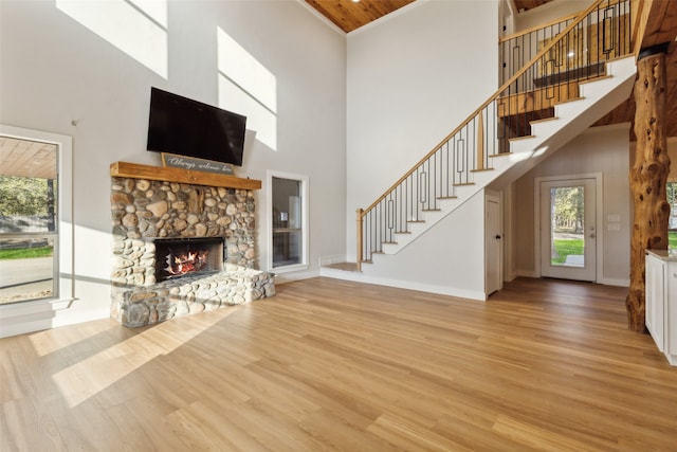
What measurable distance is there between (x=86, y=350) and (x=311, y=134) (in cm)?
518

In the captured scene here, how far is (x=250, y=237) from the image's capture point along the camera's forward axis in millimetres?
5316

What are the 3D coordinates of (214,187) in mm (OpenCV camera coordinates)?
(-1940, -594, 4918)

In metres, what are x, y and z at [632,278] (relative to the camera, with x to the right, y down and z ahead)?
(3.10, 0.56, 3.33)

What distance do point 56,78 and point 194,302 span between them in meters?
2.99

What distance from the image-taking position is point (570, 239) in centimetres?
641

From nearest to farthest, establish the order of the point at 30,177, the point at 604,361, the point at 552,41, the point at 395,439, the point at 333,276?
the point at 395,439 < the point at 604,361 < the point at 30,177 < the point at 552,41 < the point at 333,276

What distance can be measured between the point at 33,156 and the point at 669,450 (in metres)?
5.70

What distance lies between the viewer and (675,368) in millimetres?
2467

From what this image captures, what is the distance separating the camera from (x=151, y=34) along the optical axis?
4312 mm

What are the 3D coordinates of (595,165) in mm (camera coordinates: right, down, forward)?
(4994, -1174, 6133)

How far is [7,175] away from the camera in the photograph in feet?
10.9

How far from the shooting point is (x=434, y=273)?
519 centimetres

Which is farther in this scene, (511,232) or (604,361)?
(511,232)

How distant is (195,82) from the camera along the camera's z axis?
4.77 m

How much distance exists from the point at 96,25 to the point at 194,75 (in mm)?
1211

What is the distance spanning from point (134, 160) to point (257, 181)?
69.7 inches

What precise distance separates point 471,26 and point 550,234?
14.4 feet

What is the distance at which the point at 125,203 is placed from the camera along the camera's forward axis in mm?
3986

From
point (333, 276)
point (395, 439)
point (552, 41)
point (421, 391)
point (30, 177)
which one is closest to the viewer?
point (395, 439)

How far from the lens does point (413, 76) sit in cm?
652

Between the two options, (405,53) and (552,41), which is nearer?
(552,41)
